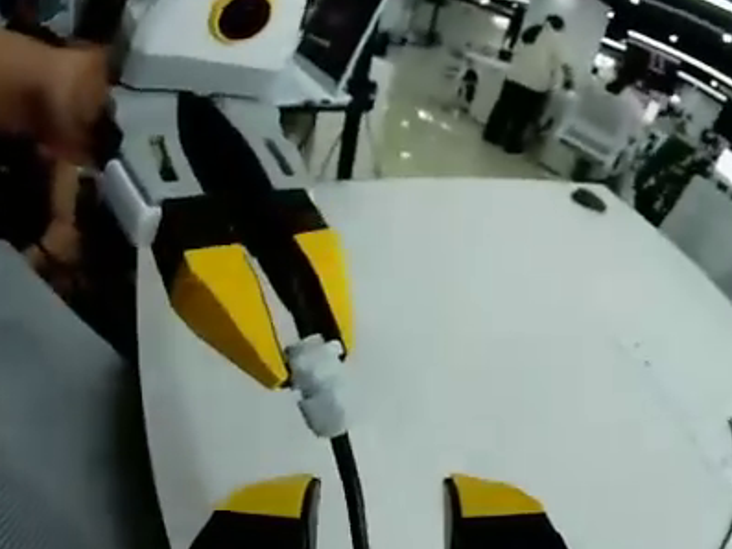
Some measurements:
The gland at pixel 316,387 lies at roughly 118 mm from the camera.
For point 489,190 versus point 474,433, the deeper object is point 489,190.
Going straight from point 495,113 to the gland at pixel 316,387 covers 3942 mm.
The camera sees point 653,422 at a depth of 360 mm.
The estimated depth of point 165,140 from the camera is 133 mm.
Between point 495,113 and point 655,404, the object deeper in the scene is point 495,113.
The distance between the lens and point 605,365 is 425 mm.
